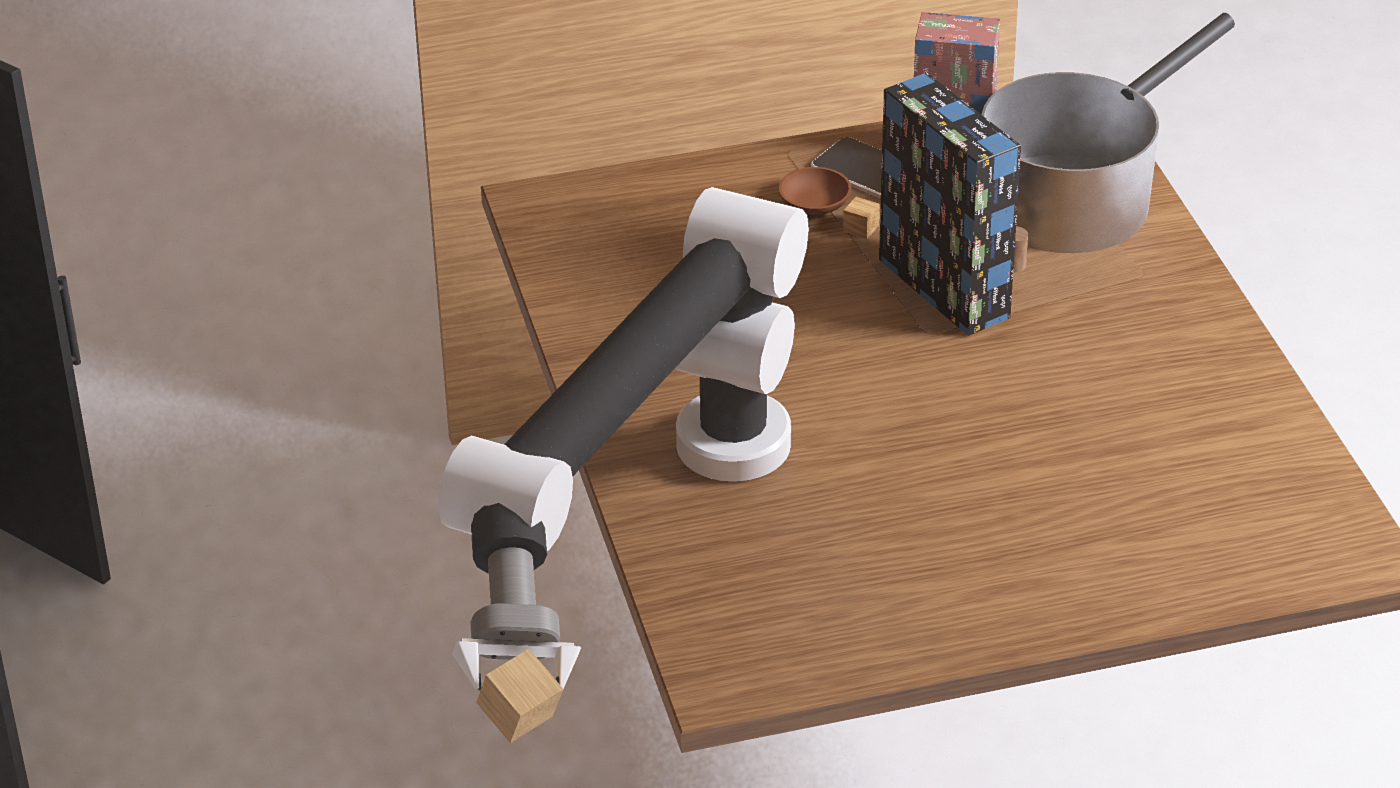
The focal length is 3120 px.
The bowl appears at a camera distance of 11.9 feet.
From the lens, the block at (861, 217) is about 11.6 feet away.
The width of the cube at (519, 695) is 0.2 feet.
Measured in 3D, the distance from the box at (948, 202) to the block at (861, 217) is 0.7 feet.
